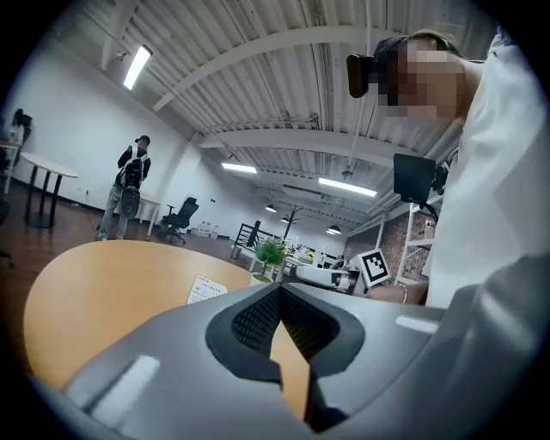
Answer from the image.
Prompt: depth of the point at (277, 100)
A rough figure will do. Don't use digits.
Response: one hundred sixty-eight centimetres

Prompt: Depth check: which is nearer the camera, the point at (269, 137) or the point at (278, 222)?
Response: the point at (269, 137)

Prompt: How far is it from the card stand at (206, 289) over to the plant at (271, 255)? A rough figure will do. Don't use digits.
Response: thirty-one centimetres

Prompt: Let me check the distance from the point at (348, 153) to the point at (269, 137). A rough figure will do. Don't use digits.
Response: one hundred fifty-five centimetres

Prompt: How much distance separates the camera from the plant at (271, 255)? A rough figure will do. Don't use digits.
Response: fifty-eight centimetres

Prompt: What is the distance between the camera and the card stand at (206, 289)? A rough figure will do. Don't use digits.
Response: thirty-five centimetres

